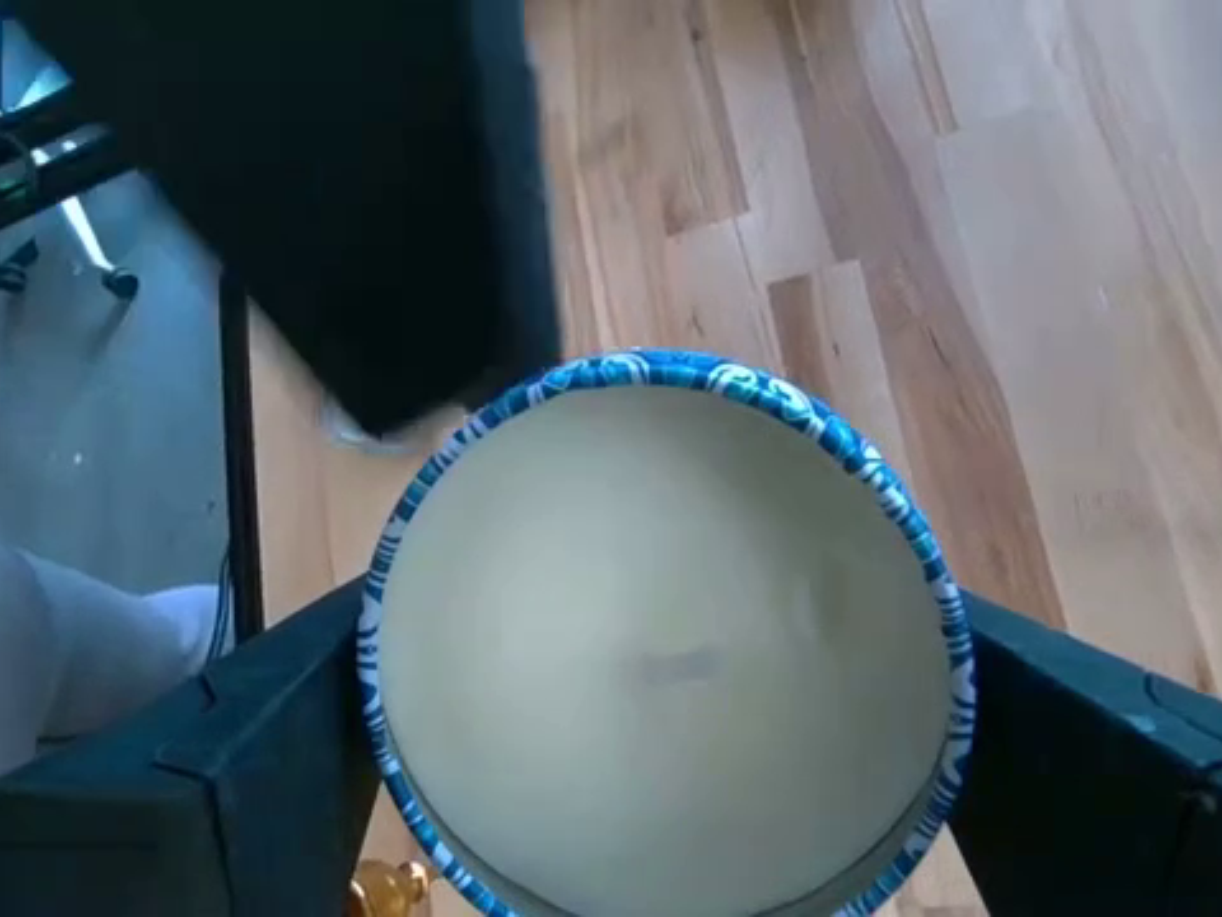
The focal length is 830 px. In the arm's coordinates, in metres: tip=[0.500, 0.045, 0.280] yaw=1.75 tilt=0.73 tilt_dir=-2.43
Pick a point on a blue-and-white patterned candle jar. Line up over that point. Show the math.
Blue-and-white patterned candle jar: at (660, 666)
Going straight down, the gripper lands at: (661, 601)
Gap right in the picture ≈ 0.006 m
Gap up in the picture ≈ -0.009 m
Picture right, in the arm's axes = (cos(yaw), sin(yaw)) = (cos(1.75), sin(1.75)) = (-0.178, 0.984)
Picture up, in the arm's axes = (-sin(yaw), cos(yaw)) = (-0.984, -0.178)
Move = gap right × picture right + gap up × picture up = 0.006 × (-0.178, 0.984) + (-0.009) × (-0.984, -0.178) = (0.008, 0.008) m
Goal = tip + move = (0.500, 0.045) + (0.008, 0.008) = (0.508, 0.053) m
Length of the move = √(0.008² + 0.008²) = 0.011 m
Lined up already (within 0.02 m)? 0.011 < 0.02, so yes
